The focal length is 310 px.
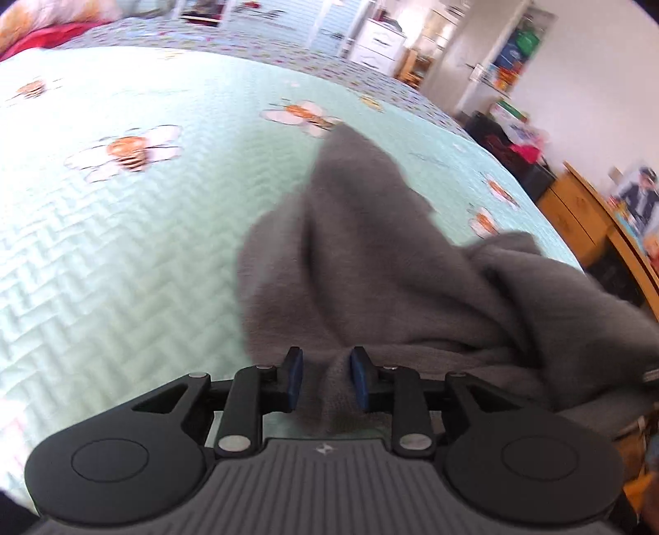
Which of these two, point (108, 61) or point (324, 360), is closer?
point (324, 360)

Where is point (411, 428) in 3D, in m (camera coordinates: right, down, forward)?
(0.021, 0.035, 0.065)

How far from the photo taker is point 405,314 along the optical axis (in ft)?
0.56

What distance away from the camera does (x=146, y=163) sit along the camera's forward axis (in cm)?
24.3

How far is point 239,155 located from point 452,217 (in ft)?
0.98

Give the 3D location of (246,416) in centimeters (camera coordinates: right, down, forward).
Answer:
(-2.0, 3.5, 7.0)

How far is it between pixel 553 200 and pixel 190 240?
1.63 metres

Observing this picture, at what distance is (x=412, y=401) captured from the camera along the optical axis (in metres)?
0.08

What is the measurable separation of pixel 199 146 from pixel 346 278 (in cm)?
23.6

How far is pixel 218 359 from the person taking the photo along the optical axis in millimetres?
161

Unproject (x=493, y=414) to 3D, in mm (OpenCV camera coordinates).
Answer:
(43, 34, 64)

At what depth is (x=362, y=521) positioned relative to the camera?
0.04 m

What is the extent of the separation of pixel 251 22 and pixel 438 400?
93.65 inches

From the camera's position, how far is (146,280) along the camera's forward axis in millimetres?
174

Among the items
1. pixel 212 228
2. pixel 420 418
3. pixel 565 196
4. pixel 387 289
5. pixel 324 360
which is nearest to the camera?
pixel 420 418

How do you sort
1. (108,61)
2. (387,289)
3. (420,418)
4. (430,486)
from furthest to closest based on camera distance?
(108,61) > (387,289) > (420,418) > (430,486)

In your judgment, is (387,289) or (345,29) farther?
(345,29)

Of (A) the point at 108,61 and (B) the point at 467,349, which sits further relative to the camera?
(A) the point at 108,61

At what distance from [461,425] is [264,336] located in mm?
113

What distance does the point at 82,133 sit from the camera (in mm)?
239

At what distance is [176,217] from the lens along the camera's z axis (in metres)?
0.22

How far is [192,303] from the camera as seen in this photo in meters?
0.18

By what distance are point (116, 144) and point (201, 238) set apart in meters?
0.17
